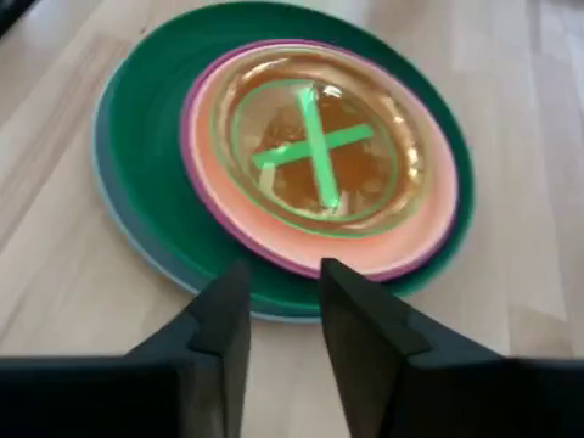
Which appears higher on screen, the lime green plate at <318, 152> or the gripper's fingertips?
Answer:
the lime green plate at <318, 152>
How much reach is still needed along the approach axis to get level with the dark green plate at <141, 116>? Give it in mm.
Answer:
167 millimetres
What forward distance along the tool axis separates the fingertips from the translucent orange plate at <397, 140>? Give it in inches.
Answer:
7.2 inches
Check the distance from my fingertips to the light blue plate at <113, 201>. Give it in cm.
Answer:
14.8 centimetres
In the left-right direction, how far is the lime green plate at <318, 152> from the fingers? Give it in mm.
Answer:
39 millimetres right
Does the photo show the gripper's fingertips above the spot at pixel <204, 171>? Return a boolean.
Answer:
false
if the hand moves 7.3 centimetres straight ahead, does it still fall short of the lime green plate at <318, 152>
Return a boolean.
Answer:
true
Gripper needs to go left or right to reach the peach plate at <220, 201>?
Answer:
left
